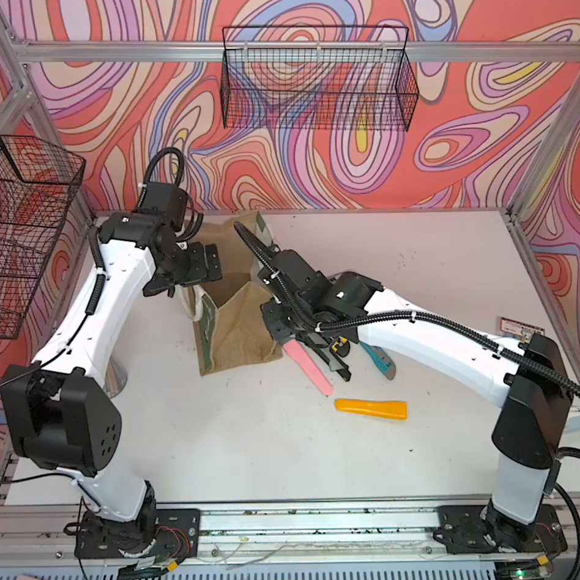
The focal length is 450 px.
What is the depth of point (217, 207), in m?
1.256
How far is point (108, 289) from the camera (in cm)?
51.2
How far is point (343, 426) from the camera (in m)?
0.871
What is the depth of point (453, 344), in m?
0.501
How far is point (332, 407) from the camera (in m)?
0.888
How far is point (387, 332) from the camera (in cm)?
52.8
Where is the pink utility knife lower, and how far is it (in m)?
(297, 350), 0.959 m
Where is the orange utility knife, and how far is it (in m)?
(379, 409), 0.874 m
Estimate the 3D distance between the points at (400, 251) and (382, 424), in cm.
44.9
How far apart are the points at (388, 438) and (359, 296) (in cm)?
42.4
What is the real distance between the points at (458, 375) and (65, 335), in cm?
43.1
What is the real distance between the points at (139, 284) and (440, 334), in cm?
36.3
